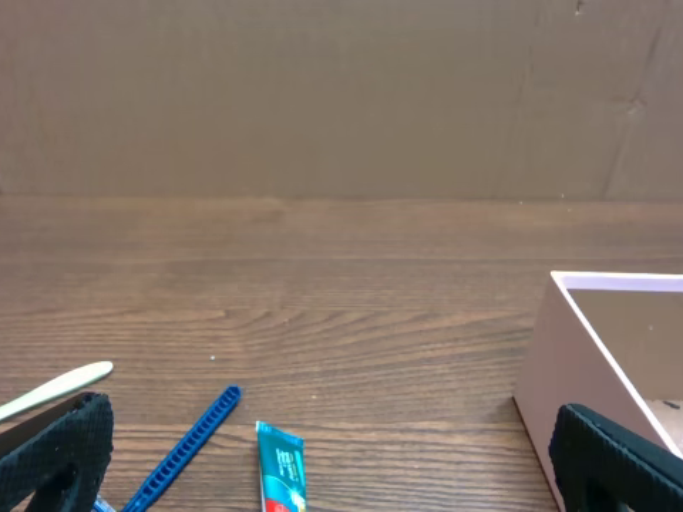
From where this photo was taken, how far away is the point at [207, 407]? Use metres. The camera is 0.31 m from the point at [207, 407].
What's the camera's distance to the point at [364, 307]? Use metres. About 0.41 m from the camera.
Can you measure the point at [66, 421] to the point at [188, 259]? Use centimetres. 41 cm
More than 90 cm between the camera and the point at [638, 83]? no
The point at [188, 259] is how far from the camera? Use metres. The depth is 0.47 m.
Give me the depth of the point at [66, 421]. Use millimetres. It's about 78 mm away.
